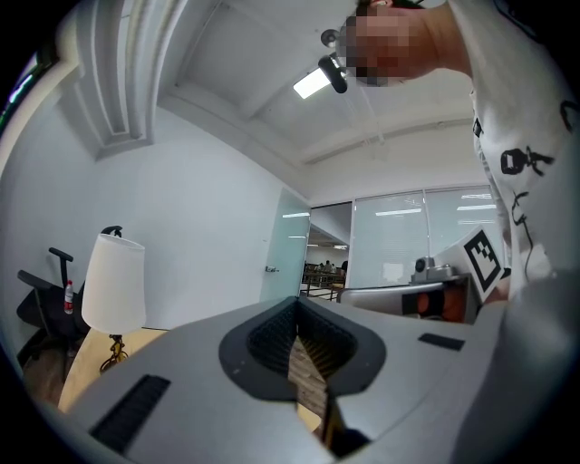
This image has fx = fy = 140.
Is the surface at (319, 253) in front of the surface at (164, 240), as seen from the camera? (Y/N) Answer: N.
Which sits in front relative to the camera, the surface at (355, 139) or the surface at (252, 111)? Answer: The surface at (252, 111).
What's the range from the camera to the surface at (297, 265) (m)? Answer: 2.42 metres.
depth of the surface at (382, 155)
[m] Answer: 1.95 metres.
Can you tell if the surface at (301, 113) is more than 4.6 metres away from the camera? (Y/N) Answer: N.
